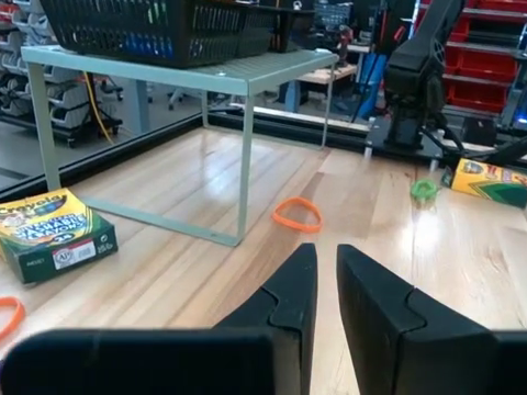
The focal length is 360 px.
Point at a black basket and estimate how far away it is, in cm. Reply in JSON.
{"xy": [175, 33], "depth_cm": 26.7}
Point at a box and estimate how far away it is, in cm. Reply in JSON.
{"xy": [489, 181], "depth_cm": 48.4}
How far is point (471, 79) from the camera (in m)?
3.34
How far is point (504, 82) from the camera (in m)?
3.29
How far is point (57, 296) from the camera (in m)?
0.26
